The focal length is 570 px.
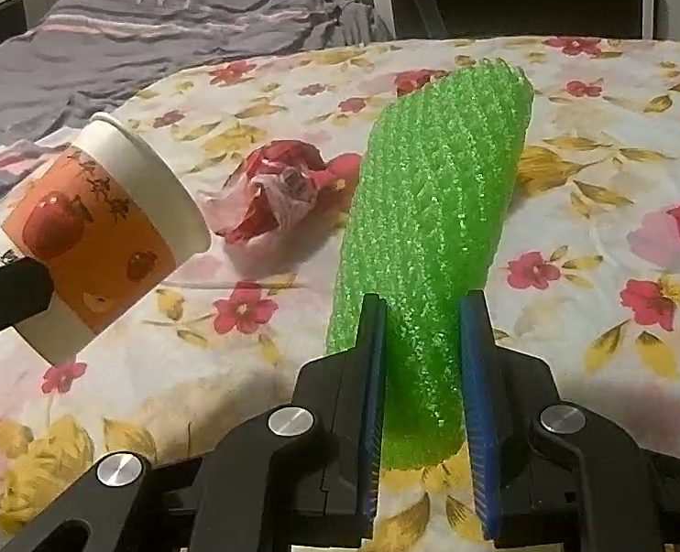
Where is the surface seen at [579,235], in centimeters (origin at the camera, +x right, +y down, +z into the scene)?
(13.6, -2.1, 30.4)

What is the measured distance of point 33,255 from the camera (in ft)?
0.582

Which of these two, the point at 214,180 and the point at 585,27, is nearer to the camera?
the point at 214,180

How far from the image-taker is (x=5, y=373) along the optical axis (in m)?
0.300

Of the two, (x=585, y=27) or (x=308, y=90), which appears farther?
(x=585, y=27)

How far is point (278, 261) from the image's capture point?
34.4 centimetres

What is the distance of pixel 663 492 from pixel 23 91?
5.444ft

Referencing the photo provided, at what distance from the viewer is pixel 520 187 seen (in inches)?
13.98

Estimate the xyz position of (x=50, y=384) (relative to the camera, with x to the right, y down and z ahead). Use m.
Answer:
(-0.164, 0.067, 0.288)

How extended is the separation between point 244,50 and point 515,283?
3.631 ft

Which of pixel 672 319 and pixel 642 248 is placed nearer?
pixel 672 319

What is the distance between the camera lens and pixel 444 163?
0.469 ft

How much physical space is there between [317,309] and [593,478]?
0.790 ft

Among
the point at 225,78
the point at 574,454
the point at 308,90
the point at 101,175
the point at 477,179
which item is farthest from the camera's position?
the point at 225,78

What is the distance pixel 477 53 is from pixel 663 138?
275mm

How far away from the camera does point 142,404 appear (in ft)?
0.880

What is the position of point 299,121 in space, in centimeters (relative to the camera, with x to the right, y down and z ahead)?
(-3.9, -14.1, 51.0)

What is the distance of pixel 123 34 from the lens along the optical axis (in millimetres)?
1532

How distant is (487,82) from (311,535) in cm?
13.6

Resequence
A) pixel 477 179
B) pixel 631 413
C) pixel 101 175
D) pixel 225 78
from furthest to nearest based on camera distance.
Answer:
pixel 225 78 > pixel 631 413 > pixel 101 175 > pixel 477 179

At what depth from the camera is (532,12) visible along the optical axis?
143.1 cm

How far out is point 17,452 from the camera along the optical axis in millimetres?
250

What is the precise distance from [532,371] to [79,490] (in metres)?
0.075
